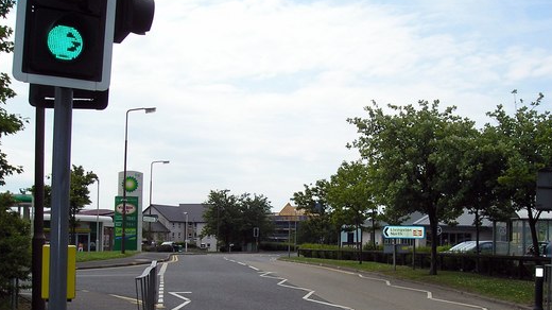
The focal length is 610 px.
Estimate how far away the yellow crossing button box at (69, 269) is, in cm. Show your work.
Endpoints: (69, 244), (68, 301)
Real size ≈ 36.0 cm
Apparent size = √((69 - 68)² + (301 - 244)²) = 57 px
Distance = focal length × real size / apparent size = 610 × 36.0 / 57 = 385.3 cm
